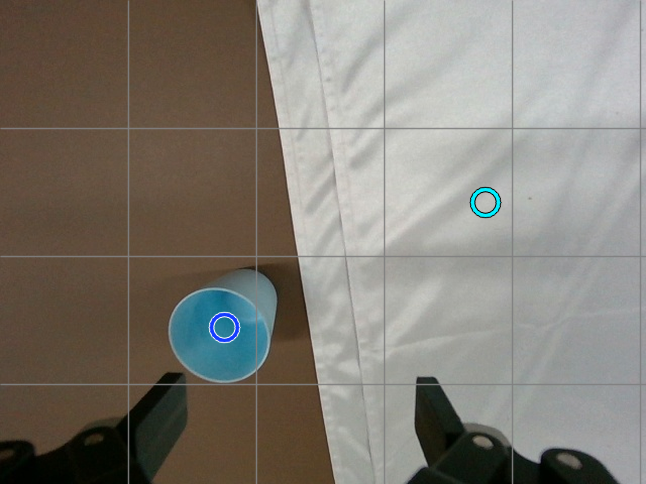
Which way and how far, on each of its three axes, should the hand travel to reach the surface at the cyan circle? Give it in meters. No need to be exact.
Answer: Right by 0.14 meters, up by 0.08 meters and forward by 0.17 meters
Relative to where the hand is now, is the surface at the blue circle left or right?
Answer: Left
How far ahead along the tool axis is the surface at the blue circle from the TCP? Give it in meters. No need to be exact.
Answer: Roughly 0.19 meters
